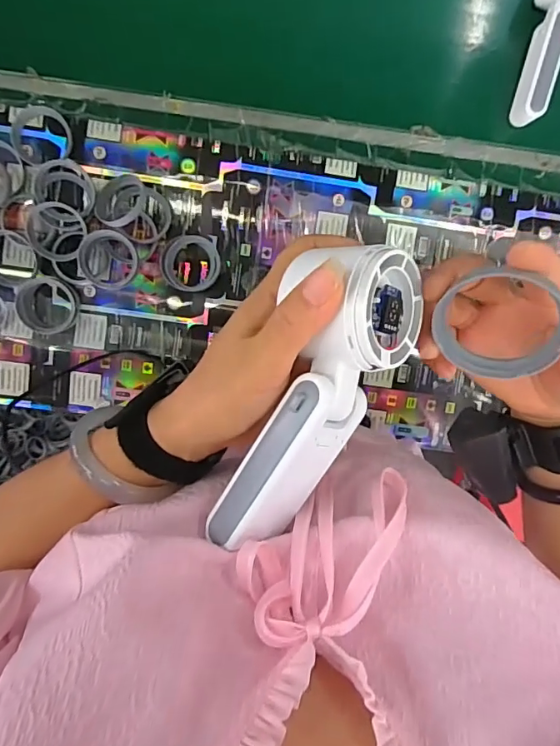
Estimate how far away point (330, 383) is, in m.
0.202
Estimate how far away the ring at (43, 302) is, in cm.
52.4
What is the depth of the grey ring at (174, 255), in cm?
52.3
